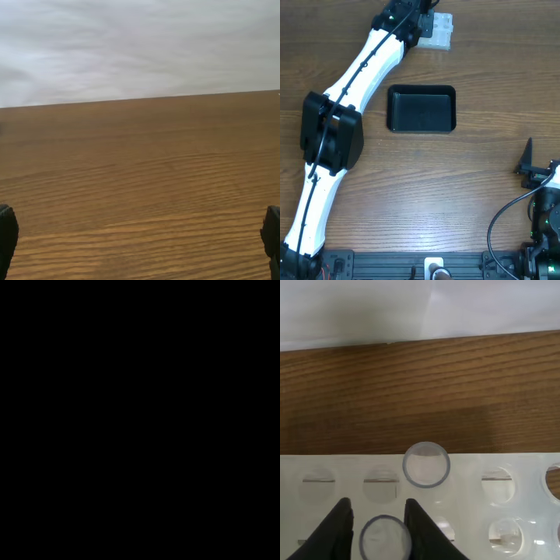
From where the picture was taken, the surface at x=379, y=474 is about 125 millimeters away.
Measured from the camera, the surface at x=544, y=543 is 131 millimeters away.
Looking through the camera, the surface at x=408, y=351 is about 261 millimeters away.
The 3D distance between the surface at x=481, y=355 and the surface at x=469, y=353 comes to 12 millimeters.
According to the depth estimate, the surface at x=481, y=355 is 272 millimeters from the camera.
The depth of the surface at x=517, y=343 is 283 millimeters.
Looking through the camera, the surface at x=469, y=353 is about 271 millimeters away.
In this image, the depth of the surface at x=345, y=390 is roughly 236 millimeters.
